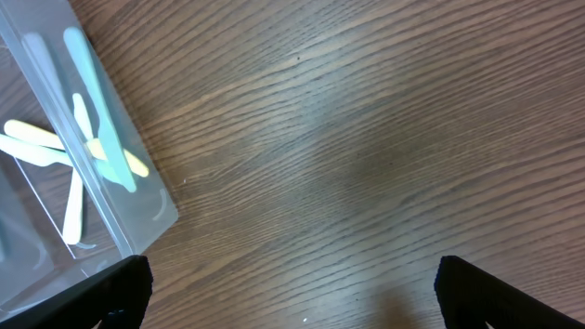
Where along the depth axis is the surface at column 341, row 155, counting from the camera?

Maybe 28.7 cm.

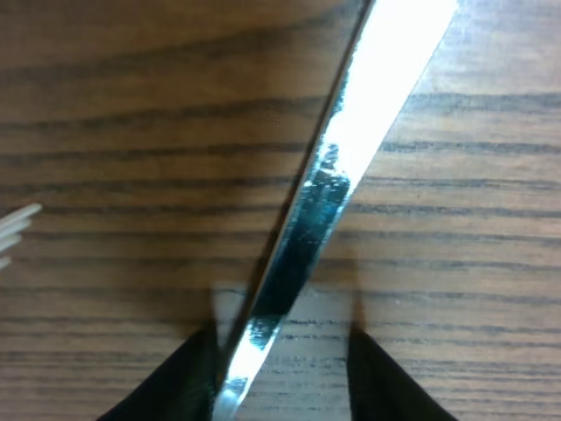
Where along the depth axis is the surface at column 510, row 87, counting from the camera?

Maybe 7.1 cm.

